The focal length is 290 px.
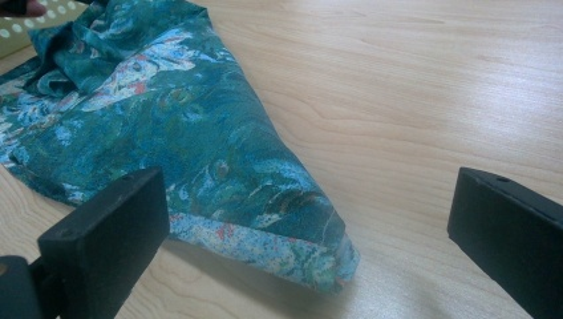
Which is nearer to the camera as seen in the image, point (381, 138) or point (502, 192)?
point (502, 192)

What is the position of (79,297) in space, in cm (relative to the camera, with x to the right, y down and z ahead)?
(-4.0, 2.7, 5.7)

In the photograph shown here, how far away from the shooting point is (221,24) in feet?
1.06

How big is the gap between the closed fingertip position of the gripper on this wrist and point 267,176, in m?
0.02

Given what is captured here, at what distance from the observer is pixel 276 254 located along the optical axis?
9.9 cm

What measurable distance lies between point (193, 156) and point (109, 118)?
0.07 metres

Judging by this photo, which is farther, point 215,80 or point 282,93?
point 282,93

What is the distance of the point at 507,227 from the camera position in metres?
0.07

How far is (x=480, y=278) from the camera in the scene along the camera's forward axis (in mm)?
109

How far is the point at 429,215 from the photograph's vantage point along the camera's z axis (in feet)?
0.43

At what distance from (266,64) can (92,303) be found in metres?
0.22

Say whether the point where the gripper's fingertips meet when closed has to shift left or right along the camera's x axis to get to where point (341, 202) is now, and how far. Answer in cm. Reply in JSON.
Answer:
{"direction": "right", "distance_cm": 2.1}

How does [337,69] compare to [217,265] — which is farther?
[337,69]

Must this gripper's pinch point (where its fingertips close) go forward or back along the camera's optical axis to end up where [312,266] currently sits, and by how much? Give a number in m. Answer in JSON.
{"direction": "back", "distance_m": 0.019}

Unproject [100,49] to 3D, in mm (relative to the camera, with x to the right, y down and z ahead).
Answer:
(-163, -99, 259)

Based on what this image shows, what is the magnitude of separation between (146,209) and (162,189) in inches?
0.40

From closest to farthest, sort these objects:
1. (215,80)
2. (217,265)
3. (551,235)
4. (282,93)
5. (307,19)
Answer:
(551,235)
(217,265)
(215,80)
(282,93)
(307,19)

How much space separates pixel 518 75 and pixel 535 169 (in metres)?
0.09

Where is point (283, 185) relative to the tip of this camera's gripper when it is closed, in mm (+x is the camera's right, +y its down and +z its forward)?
(-8, 4, 3)

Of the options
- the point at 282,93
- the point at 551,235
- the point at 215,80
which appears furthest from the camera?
the point at 282,93

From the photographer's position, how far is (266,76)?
0.767 ft

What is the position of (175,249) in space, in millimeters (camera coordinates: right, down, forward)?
(-49, 42, 136)

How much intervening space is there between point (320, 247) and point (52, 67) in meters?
0.30

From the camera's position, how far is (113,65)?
0.26 meters

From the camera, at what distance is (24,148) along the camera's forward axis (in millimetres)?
162

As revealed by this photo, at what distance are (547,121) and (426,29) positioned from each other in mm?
131

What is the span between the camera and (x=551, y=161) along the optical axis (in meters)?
0.14
